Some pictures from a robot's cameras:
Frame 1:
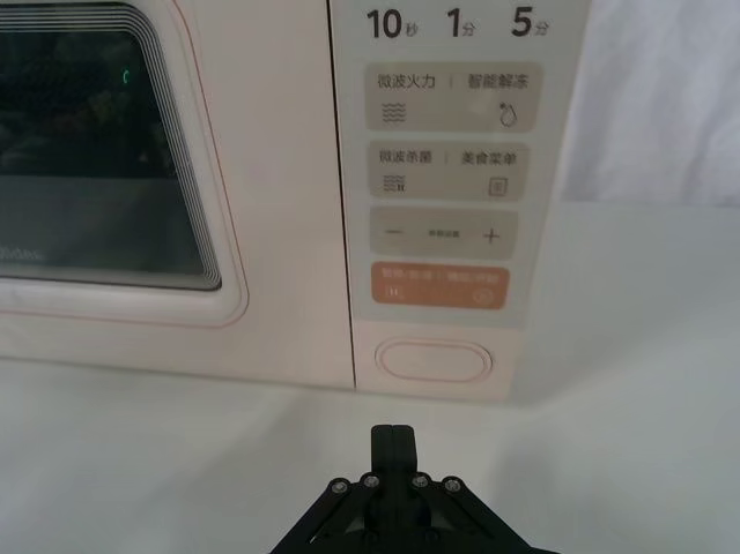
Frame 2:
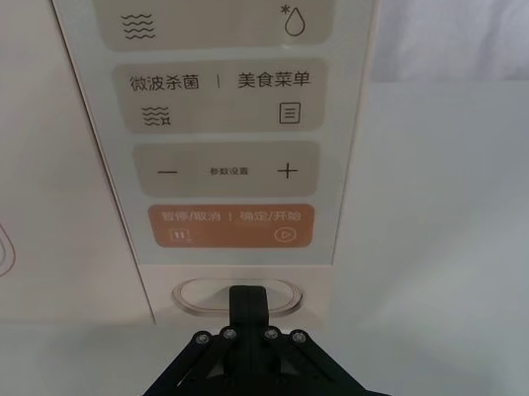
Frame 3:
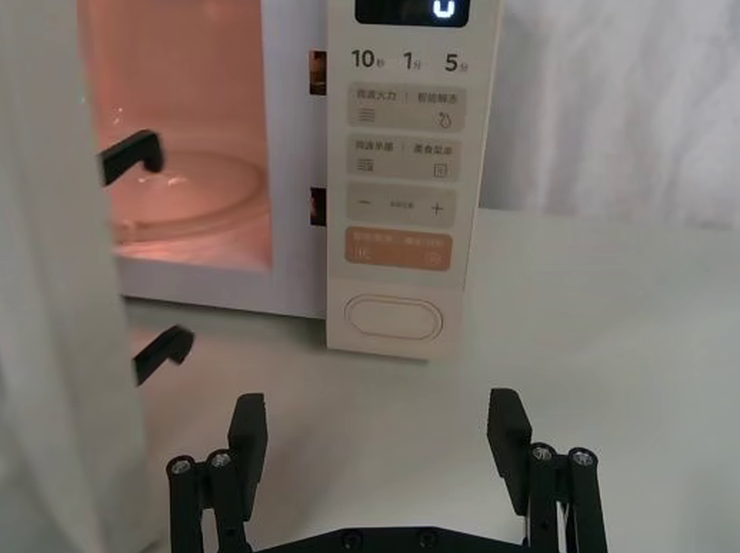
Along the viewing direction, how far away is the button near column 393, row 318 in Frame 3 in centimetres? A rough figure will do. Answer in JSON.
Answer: {"answer_cm": 33}
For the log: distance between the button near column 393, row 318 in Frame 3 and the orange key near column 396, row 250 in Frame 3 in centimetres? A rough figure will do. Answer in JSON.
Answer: {"answer_cm": 5}
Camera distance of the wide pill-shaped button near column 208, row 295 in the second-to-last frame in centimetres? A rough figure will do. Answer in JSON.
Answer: {"answer_cm": 17}
